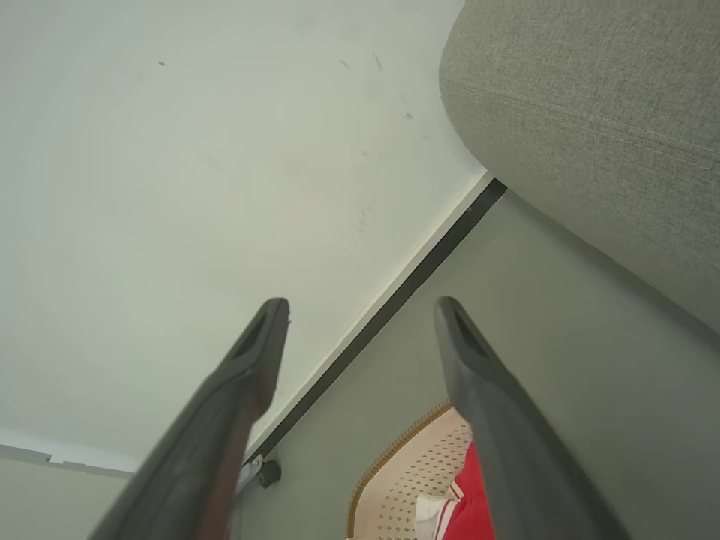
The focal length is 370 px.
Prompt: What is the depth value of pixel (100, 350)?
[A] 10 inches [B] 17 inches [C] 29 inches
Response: C

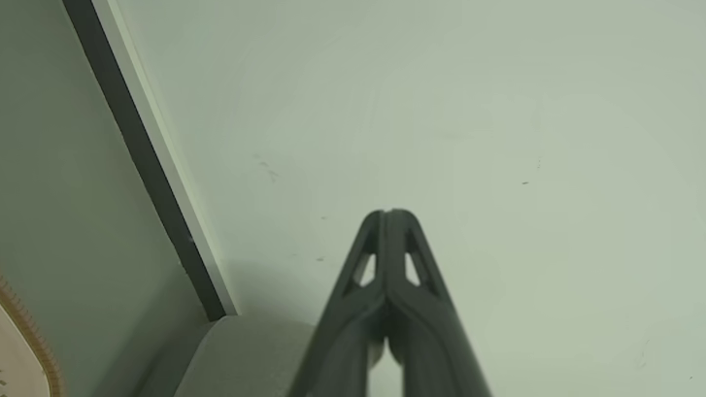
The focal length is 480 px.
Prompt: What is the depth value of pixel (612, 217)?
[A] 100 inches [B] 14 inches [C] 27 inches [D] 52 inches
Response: C

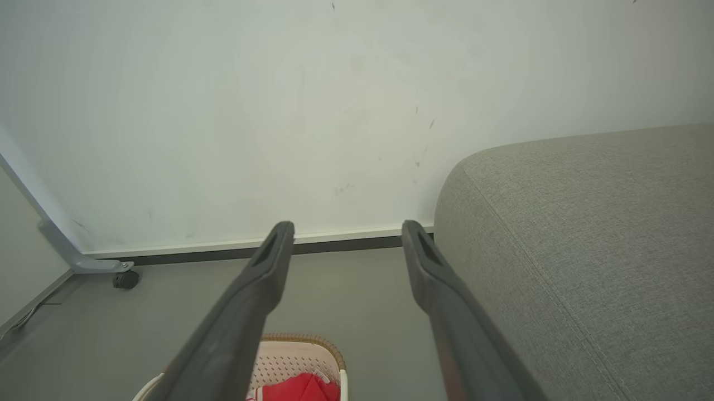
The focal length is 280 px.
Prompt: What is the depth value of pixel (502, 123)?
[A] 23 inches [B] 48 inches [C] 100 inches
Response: A

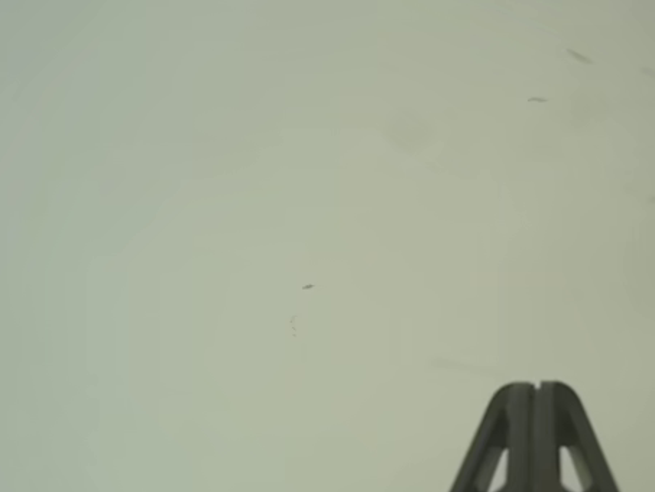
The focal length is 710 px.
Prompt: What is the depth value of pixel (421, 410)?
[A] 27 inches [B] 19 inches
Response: A

